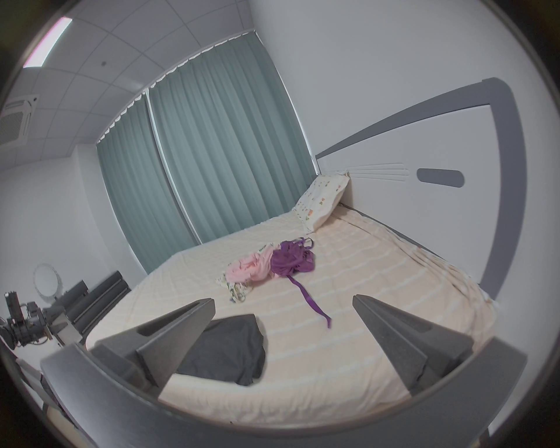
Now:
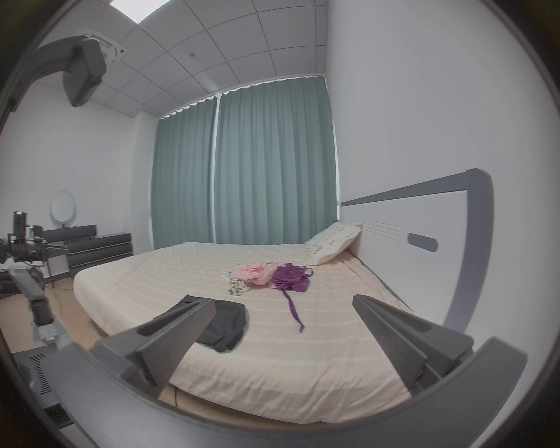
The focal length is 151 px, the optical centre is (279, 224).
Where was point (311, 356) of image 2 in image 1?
[352, 355]
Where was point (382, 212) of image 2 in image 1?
[371, 151]
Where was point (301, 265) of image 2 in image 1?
[297, 237]
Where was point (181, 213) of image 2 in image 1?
[156, 228]
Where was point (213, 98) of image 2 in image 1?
[142, 97]
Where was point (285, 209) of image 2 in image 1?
[258, 181]
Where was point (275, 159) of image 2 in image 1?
[229, 132]
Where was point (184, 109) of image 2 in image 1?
[116, 122]
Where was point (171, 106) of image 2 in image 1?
[103, 124]
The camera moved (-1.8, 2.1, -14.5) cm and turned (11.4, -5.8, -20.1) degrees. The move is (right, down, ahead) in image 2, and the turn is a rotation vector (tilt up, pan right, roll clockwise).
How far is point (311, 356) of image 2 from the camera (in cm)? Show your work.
Match in image 1: (352, 355)
Lens distortion: too large to triangulate
Depth by eye: about 31.2 cm
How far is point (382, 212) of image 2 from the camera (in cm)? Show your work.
Match in image 1: (371, 151)
Lens distortion: too large to triangulate
Depth by eye: about 65.8 cm
